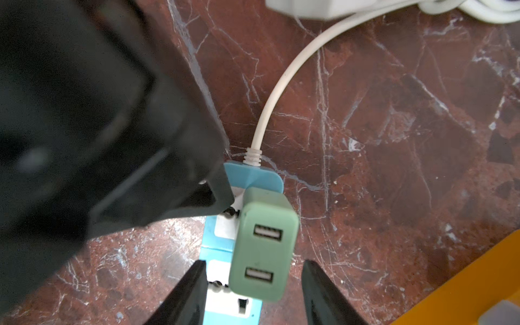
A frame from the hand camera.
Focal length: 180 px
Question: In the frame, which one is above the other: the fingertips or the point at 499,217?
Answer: the point at 499,217

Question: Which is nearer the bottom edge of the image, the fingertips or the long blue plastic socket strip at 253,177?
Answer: the fingertips

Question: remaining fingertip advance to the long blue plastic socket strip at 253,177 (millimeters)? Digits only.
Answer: 43

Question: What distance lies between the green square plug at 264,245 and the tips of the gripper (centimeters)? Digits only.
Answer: 2.5

